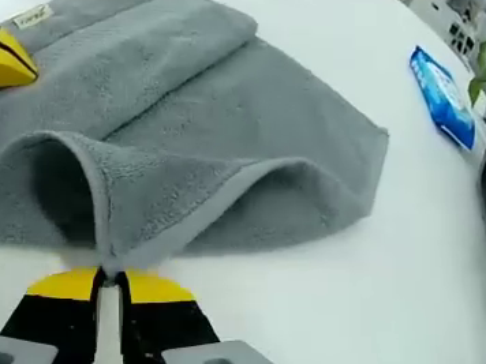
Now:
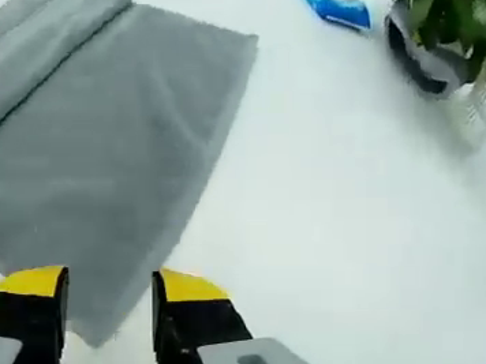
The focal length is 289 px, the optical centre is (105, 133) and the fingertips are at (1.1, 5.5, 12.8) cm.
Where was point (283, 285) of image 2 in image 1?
out of view
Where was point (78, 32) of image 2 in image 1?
[186, 63]
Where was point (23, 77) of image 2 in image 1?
[97, 108]
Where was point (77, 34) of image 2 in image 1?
[184, 66]
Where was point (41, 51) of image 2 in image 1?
[130, 73]
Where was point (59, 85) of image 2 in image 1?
[150, 130]
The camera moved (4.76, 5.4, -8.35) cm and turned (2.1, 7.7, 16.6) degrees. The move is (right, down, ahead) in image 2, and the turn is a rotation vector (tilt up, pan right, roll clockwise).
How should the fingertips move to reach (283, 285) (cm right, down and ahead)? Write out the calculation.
Match in image 1: out of view, so can't triangulate
Depth by eye ~ 14.9 cm
Right of the camera ~ 12.1 cm
Down from the camera ~ 10.4 cm
From the fingertips = (right, down, depth) - fingertips = (12.1, 10.4, 14.9) - (1.1, 5.5, 12.8) = (11.0, 4.9, 2.1) cm
Would closing now pinch that exact spot? no
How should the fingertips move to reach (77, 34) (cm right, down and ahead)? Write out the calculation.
Match in image 1: (184, 66)
Lens distortion: too large to triangulate
Depth by eye ~ 31.6 cm
Right of the camera ~ -3.3 cm
Down from the camera ~ -11.4 cm
From the fingertips = (right, down, depth) - fingertips = (-3.3, -11.4, 31.6) - (1.1, 5.5, 12.8) = (-4.4, -16.9, 18.8) cm
Would closing now pinch that exact spot? no
